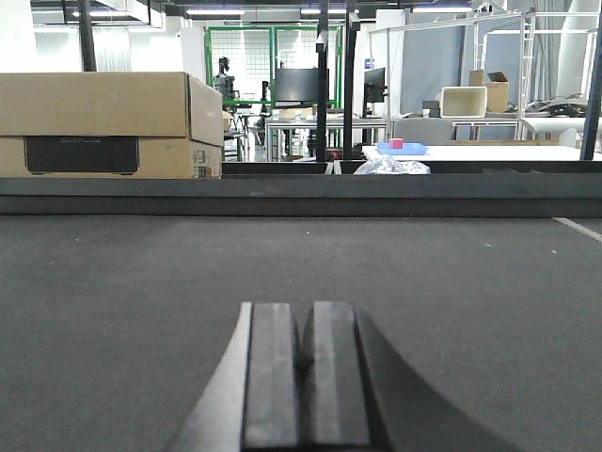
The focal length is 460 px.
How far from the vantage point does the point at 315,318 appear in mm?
104

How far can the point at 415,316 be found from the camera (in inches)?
20.16

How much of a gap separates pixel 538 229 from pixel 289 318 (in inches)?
33.18

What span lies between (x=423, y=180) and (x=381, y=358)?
0.850 meters

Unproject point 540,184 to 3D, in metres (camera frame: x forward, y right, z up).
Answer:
(0.895, 0.456, 0.048)

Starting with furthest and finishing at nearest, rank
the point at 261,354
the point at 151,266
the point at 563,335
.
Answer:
the point at 151,266
the point at 563,335
the point at 261,354

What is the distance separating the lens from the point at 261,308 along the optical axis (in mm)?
108

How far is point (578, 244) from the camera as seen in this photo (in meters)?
0.746

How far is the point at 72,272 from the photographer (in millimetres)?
655

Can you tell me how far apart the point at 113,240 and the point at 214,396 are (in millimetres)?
775

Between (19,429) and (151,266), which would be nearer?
(19,429)

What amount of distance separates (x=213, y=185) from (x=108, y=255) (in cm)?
26.7

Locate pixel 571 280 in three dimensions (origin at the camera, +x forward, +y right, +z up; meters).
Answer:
(0.607, 0.349, -0.091)

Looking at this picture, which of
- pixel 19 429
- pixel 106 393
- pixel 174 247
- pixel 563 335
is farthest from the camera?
pixel 174 247

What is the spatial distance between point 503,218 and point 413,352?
0.558 m

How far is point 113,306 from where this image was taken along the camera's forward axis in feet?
1.801

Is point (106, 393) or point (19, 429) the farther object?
point (106, 393)

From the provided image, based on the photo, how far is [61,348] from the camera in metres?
0.459

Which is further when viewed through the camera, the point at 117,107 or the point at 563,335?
the point at 117,107

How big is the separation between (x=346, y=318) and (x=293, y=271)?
0.544 metres

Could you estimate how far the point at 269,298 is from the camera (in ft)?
1.849

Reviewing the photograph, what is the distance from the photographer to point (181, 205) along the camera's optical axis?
95.1cm

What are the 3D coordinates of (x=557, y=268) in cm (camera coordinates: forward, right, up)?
(64.5, 35.2, -8.1)
